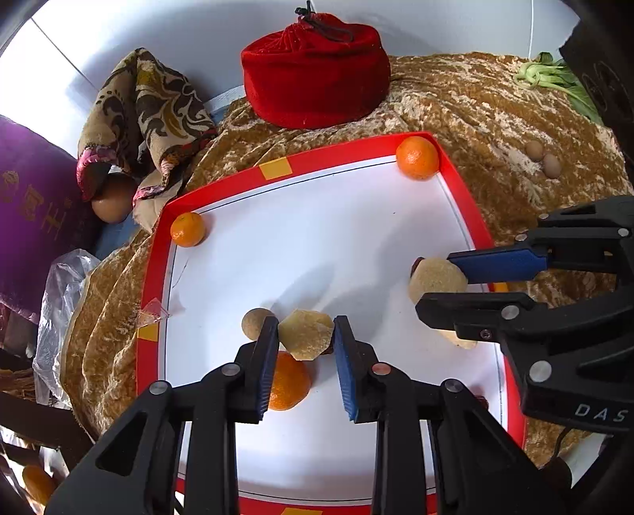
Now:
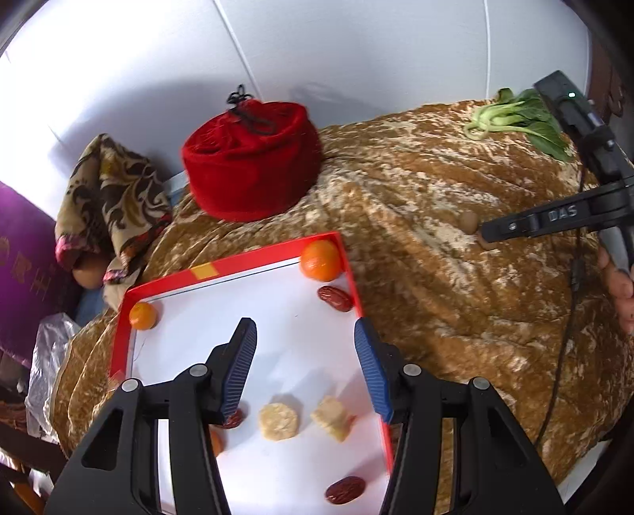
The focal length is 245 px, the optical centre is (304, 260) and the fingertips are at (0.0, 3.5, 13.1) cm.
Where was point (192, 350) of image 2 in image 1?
[254, 265]
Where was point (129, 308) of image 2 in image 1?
[168, 224]
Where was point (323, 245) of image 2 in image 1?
[421, 141]
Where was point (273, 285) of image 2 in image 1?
[362, 183]
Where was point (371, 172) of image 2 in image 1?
[441, 95]
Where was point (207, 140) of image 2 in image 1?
[275, 44]
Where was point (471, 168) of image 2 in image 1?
[529, 108]
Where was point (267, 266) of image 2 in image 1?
[352, 164]
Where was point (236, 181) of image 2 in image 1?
[310, 81]
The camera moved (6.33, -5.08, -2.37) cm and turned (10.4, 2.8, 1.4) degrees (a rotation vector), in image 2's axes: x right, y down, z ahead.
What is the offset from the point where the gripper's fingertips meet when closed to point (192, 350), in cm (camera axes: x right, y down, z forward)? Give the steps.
In image 1: (254, 265)
Lens distortion: too large to triangulate
Estimated depth ≈ 20.3 cm
Right of the camera ≈ -10.7 cm
Down from the camera ≈ 8.5 cm
From the fingertips = (right, down, depth) − fingertips = (-10.7, 8.5, 20.3) − (0.0, 3.5, 13.1) = (-10.7, 5.0, 7.2) cm
Between the fingers? no
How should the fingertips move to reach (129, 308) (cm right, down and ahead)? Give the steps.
In image 1: (168, 224)
Lens distortion: too large to triangulate
Estimated depth ≈ 23.4 cm
Right of the camera ≈ -21.0 cm
Down from the camera ≈ 5.7 cm
From the fingertips = (right, down, depth) − fingertips = (-21.0, 5.7, 23.4) − (0.0, 3.5, 13.1) = (-21.0, 2.2, 10.3) cm
Between the fingers? no
